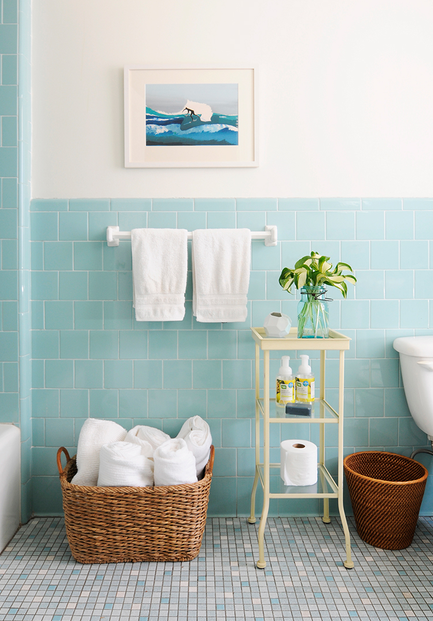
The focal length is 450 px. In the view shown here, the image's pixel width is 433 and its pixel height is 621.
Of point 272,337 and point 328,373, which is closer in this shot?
point 272,337

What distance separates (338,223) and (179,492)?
1178 millimetres

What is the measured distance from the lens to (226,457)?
6.02 feet

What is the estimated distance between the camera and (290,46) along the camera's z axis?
5.77 ft

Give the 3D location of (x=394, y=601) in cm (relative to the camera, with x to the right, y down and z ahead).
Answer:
(54, 88, 137)

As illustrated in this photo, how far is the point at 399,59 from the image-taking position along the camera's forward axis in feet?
5.83

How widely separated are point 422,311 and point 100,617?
61.4 inches

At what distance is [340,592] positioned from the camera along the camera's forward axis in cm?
141

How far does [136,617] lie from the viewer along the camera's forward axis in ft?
4.24

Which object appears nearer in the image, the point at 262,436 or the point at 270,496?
the point at 270,496

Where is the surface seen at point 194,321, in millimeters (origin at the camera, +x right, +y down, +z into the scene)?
(-90, 45, 1808)

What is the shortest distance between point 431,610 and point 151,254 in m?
1.44

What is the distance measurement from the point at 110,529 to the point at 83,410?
0.50 metres

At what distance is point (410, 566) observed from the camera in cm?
154

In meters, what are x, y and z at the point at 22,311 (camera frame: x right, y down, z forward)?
(-0.76, 0.00, 1.73)

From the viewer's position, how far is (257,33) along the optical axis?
5.74 ft

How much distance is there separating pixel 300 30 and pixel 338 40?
159 mm

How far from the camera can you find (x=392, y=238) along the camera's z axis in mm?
1813

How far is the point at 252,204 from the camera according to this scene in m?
1.78

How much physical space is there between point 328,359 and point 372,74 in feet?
3.80
